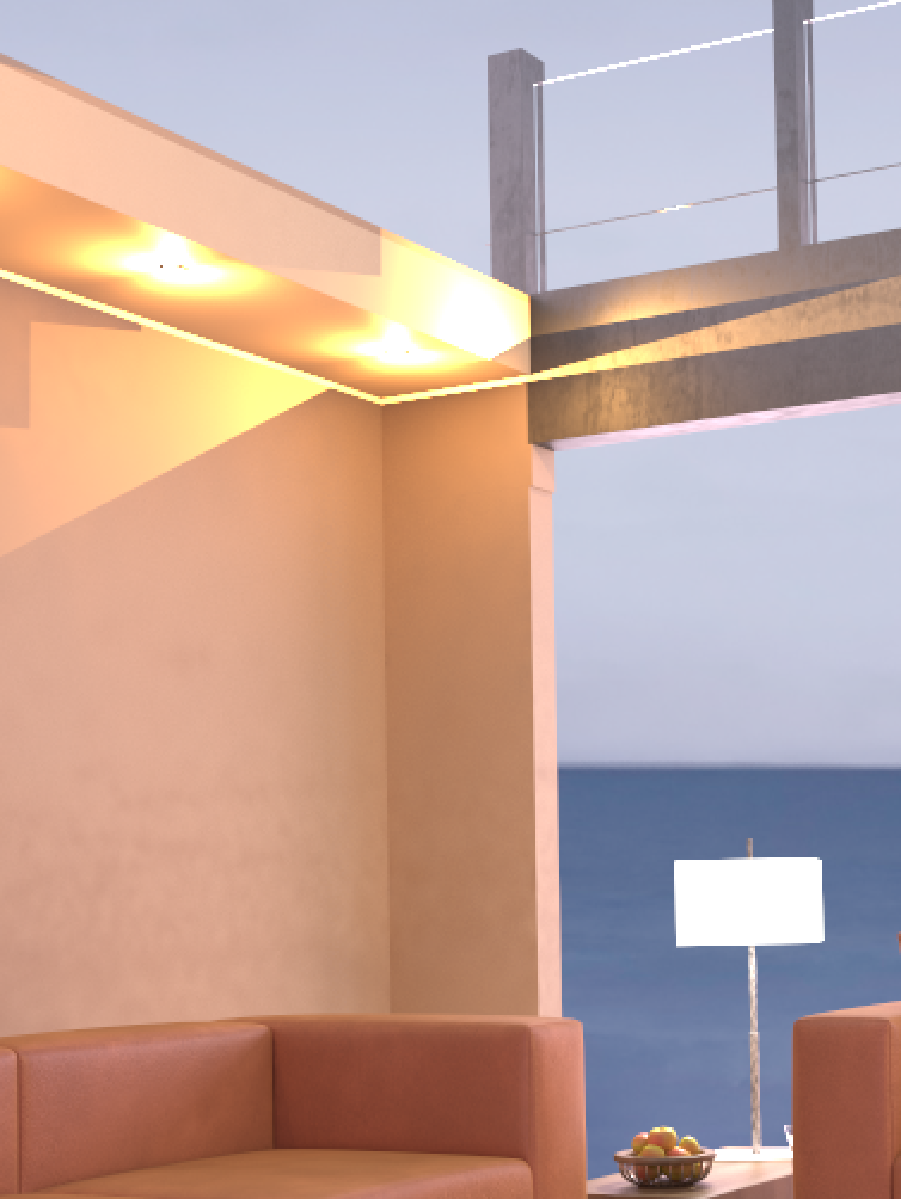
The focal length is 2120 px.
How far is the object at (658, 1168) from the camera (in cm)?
483.3
